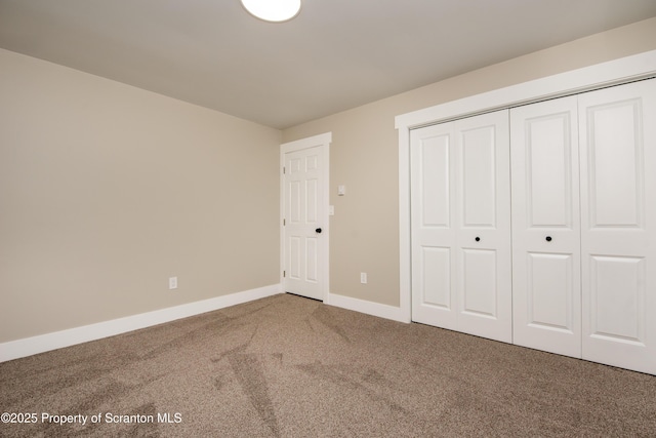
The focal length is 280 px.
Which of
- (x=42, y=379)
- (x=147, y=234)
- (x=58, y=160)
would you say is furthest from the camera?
(x=147, y=234)

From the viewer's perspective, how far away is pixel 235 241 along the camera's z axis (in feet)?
12.2

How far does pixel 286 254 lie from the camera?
423cm

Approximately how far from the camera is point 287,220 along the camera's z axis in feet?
13.9

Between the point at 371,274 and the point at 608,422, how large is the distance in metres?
2.09

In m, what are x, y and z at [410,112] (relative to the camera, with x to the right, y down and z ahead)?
(0.88, -1.13, 2.98)

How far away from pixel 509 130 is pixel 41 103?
4011 millimetres

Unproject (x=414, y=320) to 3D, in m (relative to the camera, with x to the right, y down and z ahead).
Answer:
(0.92, 1.08, 2.99)

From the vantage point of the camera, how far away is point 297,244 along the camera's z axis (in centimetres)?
408

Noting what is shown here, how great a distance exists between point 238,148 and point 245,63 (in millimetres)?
1467

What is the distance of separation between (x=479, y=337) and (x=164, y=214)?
11.2 feet

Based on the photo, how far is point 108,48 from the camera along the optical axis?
221 centimetres

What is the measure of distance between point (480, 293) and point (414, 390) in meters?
1.29

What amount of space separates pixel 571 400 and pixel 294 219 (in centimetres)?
331

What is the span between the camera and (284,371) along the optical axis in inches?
77.8

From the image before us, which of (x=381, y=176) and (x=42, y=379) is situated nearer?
(x=42, y=379)

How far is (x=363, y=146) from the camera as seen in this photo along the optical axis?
3.37m

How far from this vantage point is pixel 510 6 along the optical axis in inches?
71.2

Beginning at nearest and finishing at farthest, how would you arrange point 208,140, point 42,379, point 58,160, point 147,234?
point 42,379 → point 58,160 → point 147,234 → point 208,140

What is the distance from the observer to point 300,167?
4039 mm

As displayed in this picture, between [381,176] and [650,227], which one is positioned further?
[381,176]

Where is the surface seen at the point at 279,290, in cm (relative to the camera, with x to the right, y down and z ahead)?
(-73, 108, 421)
